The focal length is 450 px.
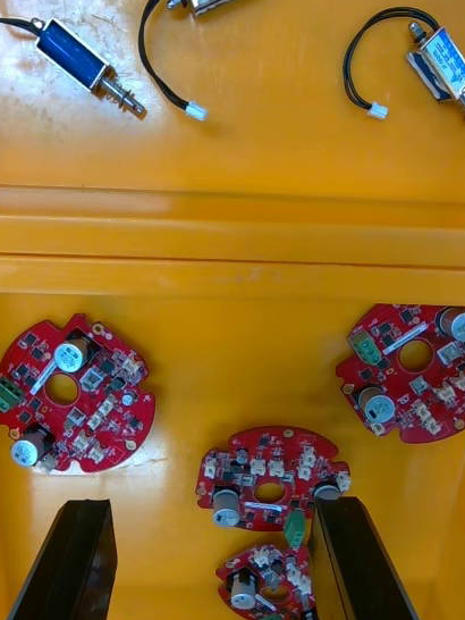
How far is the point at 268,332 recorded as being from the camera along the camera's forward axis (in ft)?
0.828

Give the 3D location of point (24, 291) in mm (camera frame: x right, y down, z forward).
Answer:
(-81, -7, 170)

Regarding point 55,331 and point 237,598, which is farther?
point 237,598

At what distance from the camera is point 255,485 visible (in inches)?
10.82

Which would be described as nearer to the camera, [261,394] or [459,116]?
[459,116]

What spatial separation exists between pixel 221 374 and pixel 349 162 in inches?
5.25

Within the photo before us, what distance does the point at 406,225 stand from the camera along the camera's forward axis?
0.583ft

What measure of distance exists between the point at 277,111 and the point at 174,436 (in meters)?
0.190

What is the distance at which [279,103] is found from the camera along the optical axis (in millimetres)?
215

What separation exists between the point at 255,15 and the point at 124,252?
129 mm

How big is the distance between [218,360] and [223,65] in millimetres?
152

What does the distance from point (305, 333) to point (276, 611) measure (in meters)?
0.212

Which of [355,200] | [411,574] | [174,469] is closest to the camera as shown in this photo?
[355,200]

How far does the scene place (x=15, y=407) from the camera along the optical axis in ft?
0.814

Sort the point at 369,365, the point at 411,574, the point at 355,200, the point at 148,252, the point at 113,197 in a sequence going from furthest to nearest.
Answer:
1. the point at 411,574
2. the point at 369,365
3. the point at 355,200
4. the point at 113,197
5. the point at 148,252

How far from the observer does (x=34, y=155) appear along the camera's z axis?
214mm

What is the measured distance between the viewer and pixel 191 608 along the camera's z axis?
32.0 cm

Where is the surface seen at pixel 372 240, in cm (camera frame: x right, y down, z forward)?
(5.4, -2.7, 17.4)

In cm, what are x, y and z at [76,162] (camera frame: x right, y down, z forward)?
(-7.7, -7.3, 21.6)

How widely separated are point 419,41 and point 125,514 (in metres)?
0.312

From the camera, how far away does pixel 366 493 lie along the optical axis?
0.295 metres

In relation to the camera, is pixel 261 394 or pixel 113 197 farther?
pixel 261 394

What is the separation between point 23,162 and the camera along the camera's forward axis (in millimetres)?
214
